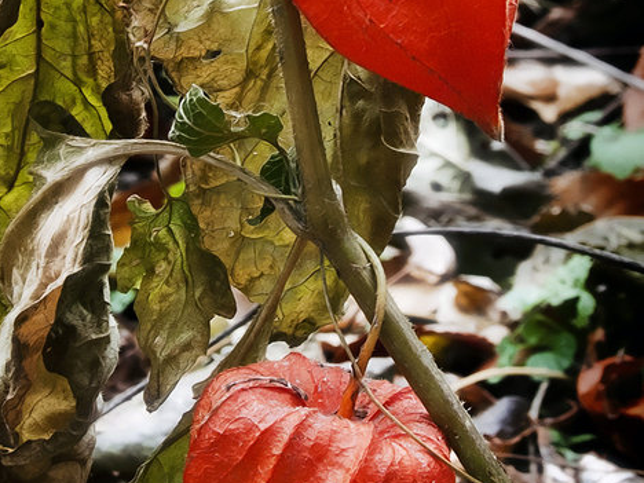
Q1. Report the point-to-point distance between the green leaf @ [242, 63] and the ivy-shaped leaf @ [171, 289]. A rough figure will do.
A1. Roughly 2 inches

